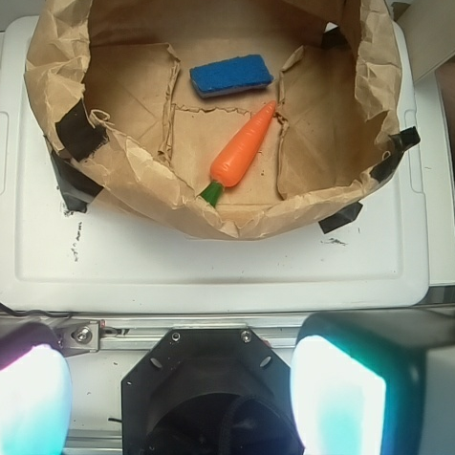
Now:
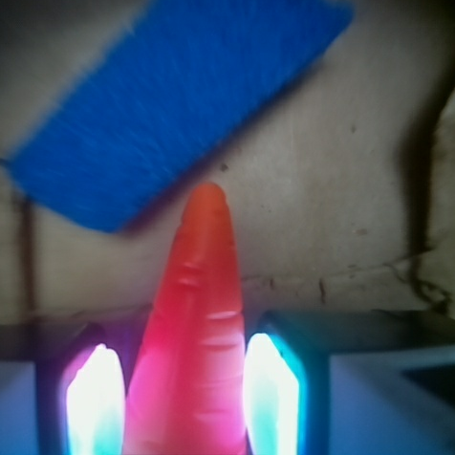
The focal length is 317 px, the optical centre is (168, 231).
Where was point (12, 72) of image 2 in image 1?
[173, 39]
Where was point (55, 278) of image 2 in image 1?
[173, 94]
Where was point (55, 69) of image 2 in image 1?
[185, 41]
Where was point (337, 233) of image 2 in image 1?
[254, 99]
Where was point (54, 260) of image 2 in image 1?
[174, 89]
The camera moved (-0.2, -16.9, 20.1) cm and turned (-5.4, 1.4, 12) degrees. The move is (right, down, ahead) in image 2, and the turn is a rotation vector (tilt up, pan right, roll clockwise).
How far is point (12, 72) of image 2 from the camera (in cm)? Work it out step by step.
In image 1: (173, 39)
Lens distortion: too large to triangulate
Depth by eye: about 8.3 cm
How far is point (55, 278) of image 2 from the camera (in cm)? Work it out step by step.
In image 1: (173, 94)
Lens distortion: small
Without the rotation = (173, 94) rotated by (5.4, -1.4, -12) degrees = (132, 60)
Shift in y = 60 - 278 = -218 px
Pixels from centre = 60 - 231 = -171 px
Depth = (focal length * move down - pixels from centre * move ahead) / shift = (317 * (-16.9) - (-171) * 20.1) / (-218) = (-5357.3 - (-3437.1)) / (-218) = -1920.2 / (-218) = 8.8 cm
